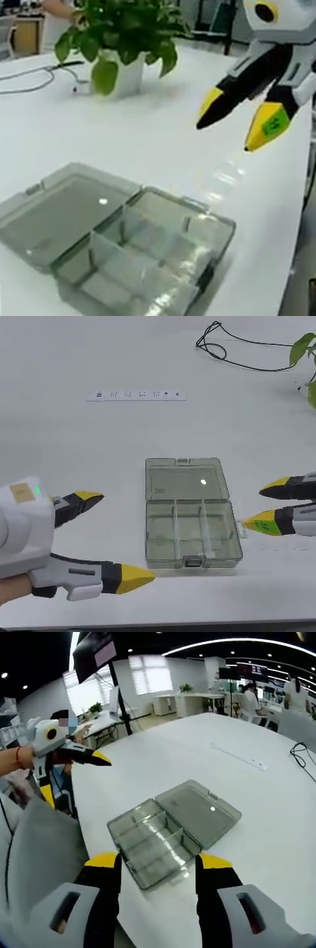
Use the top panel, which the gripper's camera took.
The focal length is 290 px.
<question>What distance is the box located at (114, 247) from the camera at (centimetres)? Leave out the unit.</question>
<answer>24.6</answer>
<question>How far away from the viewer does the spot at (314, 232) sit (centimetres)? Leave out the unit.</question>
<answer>34.4</answer>
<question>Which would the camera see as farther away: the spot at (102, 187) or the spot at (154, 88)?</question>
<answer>spot at (154, 88)</answer>
